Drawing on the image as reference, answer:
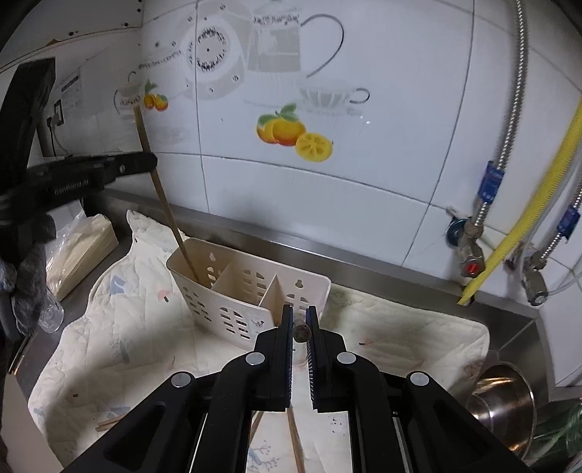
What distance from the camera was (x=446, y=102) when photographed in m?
0.182

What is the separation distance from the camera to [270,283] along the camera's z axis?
0.980 ft

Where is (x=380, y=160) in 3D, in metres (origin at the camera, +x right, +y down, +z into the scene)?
(0.102, -0.090, 0.254)

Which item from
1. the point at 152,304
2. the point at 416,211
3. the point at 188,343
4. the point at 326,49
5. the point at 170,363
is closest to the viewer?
the point at 326,49

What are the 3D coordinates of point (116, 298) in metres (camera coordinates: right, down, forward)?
(-0.347, 0.114, 0.367)

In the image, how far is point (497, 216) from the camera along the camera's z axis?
0.222 m

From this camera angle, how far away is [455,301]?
0.294 meters

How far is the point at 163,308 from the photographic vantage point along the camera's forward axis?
36.9 centimetres

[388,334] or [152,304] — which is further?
[152,304]

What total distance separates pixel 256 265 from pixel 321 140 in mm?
171

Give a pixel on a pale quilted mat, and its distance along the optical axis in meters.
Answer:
(115,319), 0.335 meters

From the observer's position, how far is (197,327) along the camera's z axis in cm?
35.1

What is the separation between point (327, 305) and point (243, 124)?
0.295 metres

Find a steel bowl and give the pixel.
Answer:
[502,396]

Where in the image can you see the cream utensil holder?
[242,296]

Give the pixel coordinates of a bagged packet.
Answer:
(84, 253)

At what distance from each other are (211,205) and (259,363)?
0.361 meters

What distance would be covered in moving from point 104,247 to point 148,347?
1.028 feet

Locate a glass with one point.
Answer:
(51,315)

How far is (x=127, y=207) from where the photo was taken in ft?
1.487

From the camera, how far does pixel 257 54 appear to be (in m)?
0.221

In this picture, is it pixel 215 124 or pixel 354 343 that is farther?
pixel 354 343
